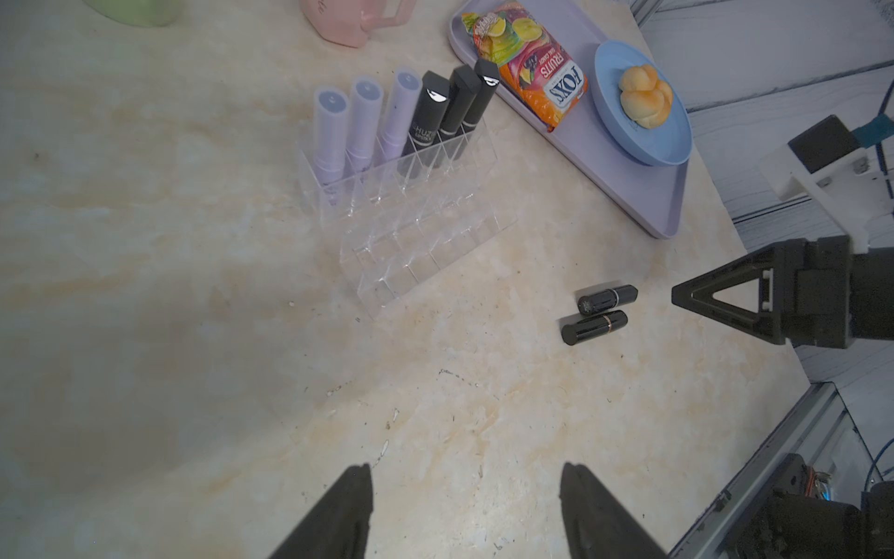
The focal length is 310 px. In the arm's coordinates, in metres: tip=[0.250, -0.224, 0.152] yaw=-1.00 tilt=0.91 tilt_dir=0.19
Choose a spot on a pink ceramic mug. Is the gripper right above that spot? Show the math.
Pink ceramic mug: at (342, 20)
Where the gripper would land: (371, 444)
Gap right in the picture ≈ -0.059 m
Gap up in the picture ≈ 0.308 m
Picture right, in the arm's axes = (cos(yaw), sin(yaw)) = (cos(-1.00), sin(-1.00)) = (0.540, -0.841)
Picture up, in the arm's axes = (-sin(yaw), cos(yaw)) = (0.841, 0.540)
Move = gap right · picture right + gap up · picture up = -0.059 · (0.540, -0.841) + 0.308 · (0.841, 0.540) = (0.227, 0.216) m
New position = tip + move = (0.250, -0.224) + (0.227, 0.216) = (0.477, -0.008) m
Distance to move = √(0.227² + 0.216²) = 0.313 m
Lined up (within 0.02 m)? 0.313 ≥ 0.02, so no
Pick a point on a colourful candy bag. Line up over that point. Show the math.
Colourful candy bag: at (538, 71)
Where the gripper would land: (371, 444)
Gap right in the picture ≈ 0.144 m
Gap up in the picture ≈ 0.361 m
Picture right, in the arm's axes = (cos(yaw), sin(yaw)) = (cos(-1.00), sin(-1.00)) = (0.540, -0.841)
Picture up, in the arm's axes = (-sin(yaw), cos(yaw)) = (0.841, 0.540)
Move = gap right · picture right + gap up · picture up = 0.144 · (0.540, -0.841) + 0.361 · (0.841, 0.540) = (0.381, 0.074) m
New position = tip + move = (0.250, -0.224) + (0.381, 0.074) = (0.631, -0.150) m
Distance to move = √(0.381² + 0.074²) = 0.388 m
Lined up before moving (within 0.02 m)? 0.388 ≥ 0.02, so no
